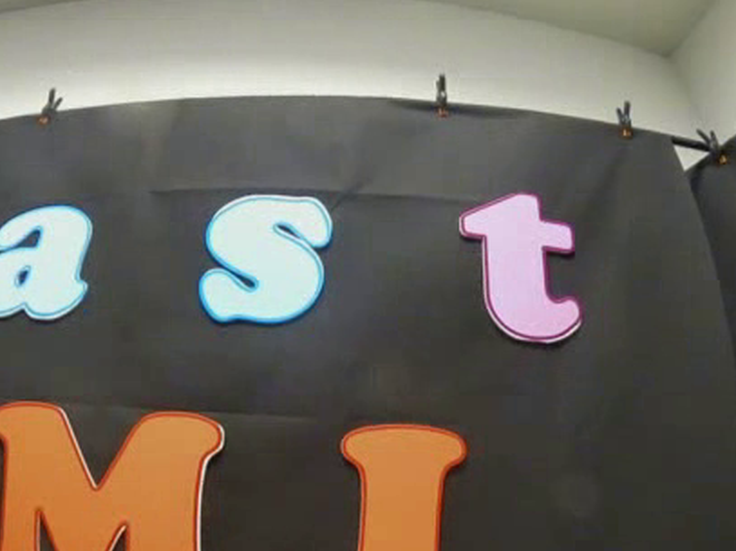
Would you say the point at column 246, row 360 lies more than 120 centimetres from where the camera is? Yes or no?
No.
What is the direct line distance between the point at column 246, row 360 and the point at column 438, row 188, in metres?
0.463 metres.
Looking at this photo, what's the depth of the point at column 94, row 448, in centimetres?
68.6 centimetres.
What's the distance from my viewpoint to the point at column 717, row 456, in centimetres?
76.0 centimetres.
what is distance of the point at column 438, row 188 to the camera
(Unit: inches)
38.5 inches.
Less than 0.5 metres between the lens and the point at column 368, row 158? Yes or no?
No.
